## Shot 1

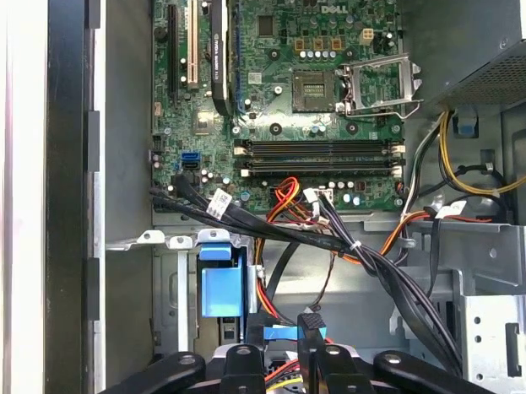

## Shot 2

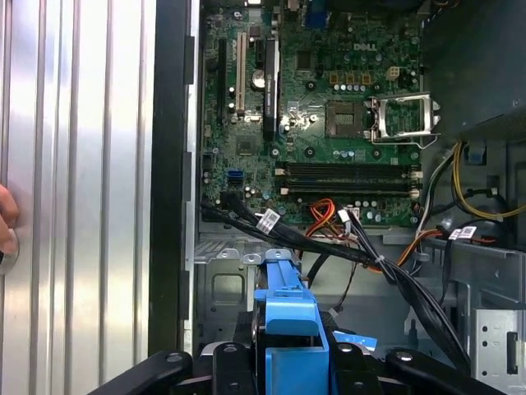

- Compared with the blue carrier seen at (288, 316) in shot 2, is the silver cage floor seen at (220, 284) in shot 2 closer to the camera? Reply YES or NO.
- NO
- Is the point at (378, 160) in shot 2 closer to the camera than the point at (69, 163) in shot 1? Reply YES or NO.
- NO
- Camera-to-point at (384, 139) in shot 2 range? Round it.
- roughly 36 centimeters
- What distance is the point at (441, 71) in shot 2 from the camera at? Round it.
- roughly 34 centimeters
